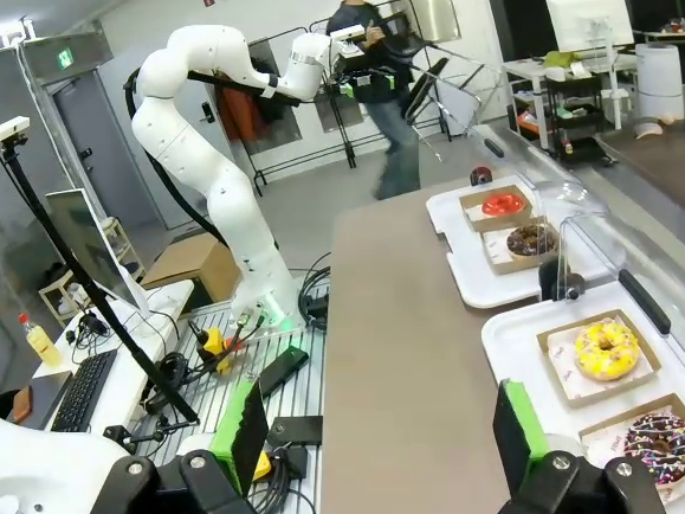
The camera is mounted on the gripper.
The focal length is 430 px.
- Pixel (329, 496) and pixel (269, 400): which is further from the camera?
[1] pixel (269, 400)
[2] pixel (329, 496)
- 1
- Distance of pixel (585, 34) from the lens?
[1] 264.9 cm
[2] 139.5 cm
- 1
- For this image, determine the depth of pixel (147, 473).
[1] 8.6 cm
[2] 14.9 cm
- 1
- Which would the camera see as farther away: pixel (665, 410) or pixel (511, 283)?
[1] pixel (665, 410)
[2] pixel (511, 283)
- 2
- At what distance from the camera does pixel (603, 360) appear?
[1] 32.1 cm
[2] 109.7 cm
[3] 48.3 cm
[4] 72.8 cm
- 3
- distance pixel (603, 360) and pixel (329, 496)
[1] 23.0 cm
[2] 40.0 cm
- 2
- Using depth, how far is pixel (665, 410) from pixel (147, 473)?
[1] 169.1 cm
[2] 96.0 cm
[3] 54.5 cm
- 3
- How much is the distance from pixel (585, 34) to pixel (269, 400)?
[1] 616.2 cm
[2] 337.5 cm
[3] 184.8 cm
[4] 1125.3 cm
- 2
